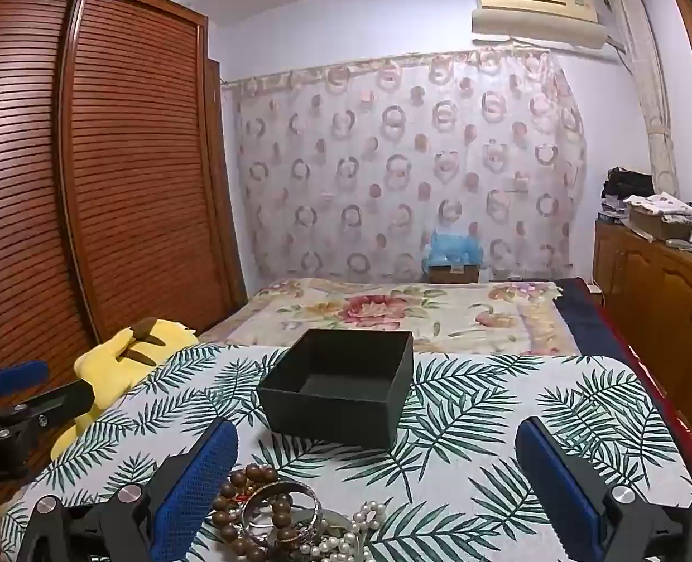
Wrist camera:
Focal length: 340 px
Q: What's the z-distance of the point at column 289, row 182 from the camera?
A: Approximately 7.4 feet
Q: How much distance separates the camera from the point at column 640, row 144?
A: Approximately 4.9 feet
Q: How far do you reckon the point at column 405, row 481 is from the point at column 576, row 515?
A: Approximately 0.7 feet
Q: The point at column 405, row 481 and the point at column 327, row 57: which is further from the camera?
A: The point at column 327, row 57
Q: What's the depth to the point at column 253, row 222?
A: Approximately 7.9 feet
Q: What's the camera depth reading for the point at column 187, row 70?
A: Approximately 3.7 feet
